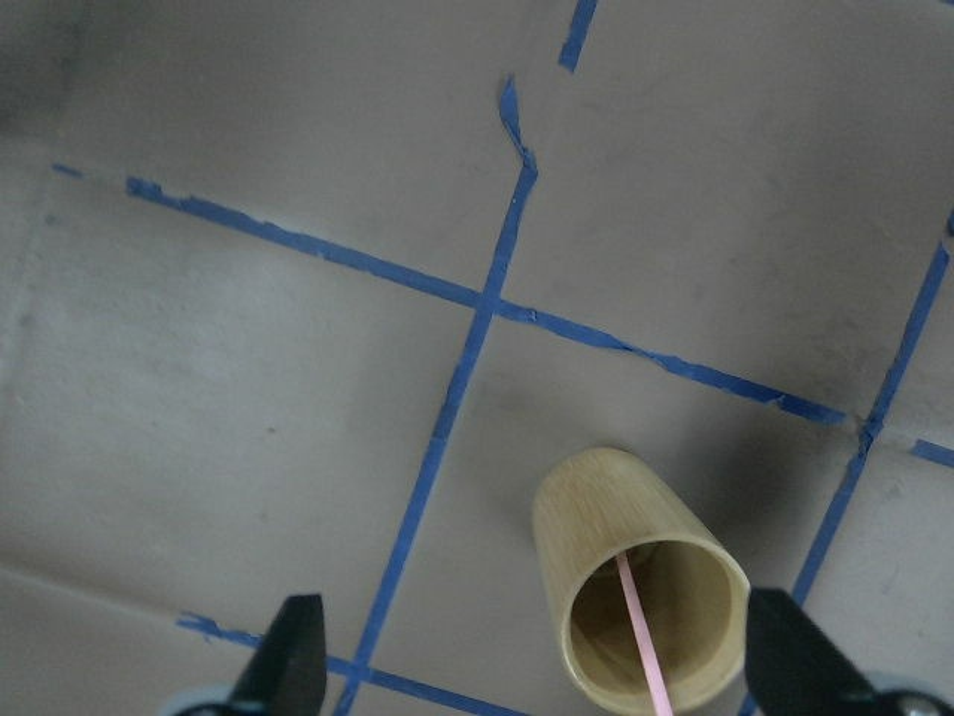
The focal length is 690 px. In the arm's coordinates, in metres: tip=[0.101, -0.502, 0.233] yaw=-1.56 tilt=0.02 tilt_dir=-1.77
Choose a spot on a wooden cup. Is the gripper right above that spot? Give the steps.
Wooden cup: pixel (601, 506)
Spot straight below the gripper: (496, 419)
Error right in the image: about 0.046 m
Error up in the image: about -0.025 m
Image right, in the arm's axes = (cos(yaw), sin(yaw)) = (cos(-1.56), sin(-1.56)) = (0.011, -1.000)
Image up, in the arm's axes = (-sin(yaw), cos(yaw)) = (1.000, 0.011)
Move = error right * image right + error up * image up = 0.046 * (0.011, -1.000) + (-0.025) * (1.000, 0.011) = (-0.024, -0.046) m
Target = tip + move = (0.101, -0.502) + (-0.024, -0.046) = (0.077, -0.548) m
Length of the move = sqrt((-0.024)^2 + (-0.046)^2) = 0.052 m
Lined up (within 0.02 m)? 0.052 >= 0.02, so no
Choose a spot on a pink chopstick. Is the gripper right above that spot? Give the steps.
Pink chopstick: pixel (650, 663)
Spot straight below the gripper: (496, 419)
Error right in the image: about 0.062 m
Error up in the image: about -0.088 m
Image right, in the arm's axes = (cos(yaw), sin(yaw)) = (cos(-1.56), sin(-1.56)) = (0.011, -1.000)
Image up, in the arm's axes = (-sin(yaw), cos(yaw)) = (1.000, 0.011)
Move = error right * image right + error up * image up = 0.062 * (0.011, -1.000) + (-0.088) * (1.000, 0.011) = (-0.087, -0.063) m
Target = tip + move = (0.101, -0.502) + (-0.087, -0.063) = (0.014, -0.565) m
Length of the move = sqrt((-0.087)^2 + (-0.063)^2) = 0.107 m
Lined up (within 0.02 m)? 0.107 >= 0.02, so no
